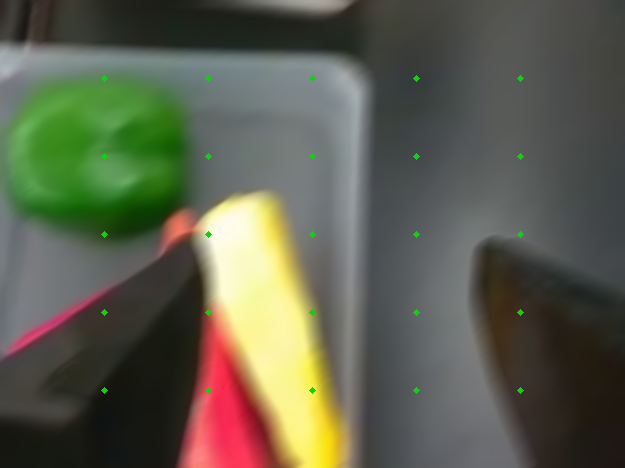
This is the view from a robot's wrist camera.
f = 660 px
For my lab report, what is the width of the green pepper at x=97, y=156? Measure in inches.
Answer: 3.1 inches
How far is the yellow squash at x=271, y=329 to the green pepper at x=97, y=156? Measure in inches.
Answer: 4.1 inches
